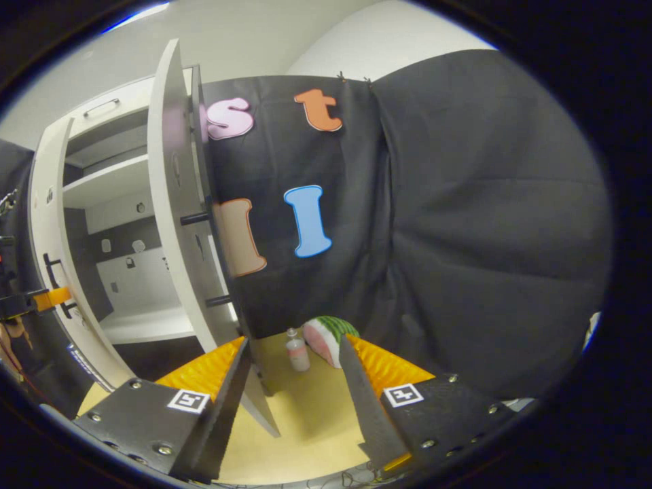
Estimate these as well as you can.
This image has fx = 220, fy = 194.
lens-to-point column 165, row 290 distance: 566 mm
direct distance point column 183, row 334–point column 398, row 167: 1008 mm
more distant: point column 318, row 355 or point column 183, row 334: point column 318, row 355
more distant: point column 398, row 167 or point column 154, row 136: point column 398, row 167
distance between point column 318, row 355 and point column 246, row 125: 1074 mm
